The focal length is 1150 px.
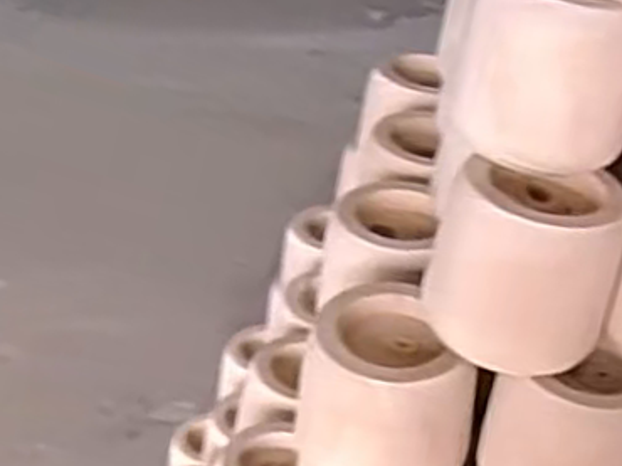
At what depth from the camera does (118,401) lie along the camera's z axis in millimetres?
2082

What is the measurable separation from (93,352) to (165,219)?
17.96 inches

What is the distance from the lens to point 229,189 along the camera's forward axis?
2705 mm

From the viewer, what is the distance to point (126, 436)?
2019mm

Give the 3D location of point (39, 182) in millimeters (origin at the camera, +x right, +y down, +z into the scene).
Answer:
(-586, -108, 2595)

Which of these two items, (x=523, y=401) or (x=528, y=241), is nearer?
(x=528, y=241)

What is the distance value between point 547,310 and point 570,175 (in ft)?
0.332

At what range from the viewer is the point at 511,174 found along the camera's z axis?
0.831 meters

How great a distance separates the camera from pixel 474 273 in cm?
79.8

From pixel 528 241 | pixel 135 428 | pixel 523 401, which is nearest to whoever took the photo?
pixel 528 241

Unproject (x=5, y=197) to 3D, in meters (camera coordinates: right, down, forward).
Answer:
(-0.639, -0.073, 2.525)

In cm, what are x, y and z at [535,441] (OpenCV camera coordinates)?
(17.1, 15.9, 85.9)

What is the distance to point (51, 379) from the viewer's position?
6.905 feet

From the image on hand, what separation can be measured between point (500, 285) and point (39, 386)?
1.451m

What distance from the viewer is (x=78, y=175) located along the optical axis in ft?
8.698

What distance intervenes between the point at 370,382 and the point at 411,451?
0.259ft

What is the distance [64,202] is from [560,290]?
6.222ft

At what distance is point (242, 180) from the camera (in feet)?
9.046

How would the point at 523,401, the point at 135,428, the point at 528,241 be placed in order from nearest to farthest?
the point at 528,241, the point at 523,401, the point at 135,428

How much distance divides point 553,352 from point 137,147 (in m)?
2.092

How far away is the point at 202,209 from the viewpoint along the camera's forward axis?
2614 millimetres

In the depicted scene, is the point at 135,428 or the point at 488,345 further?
the point at 135,428
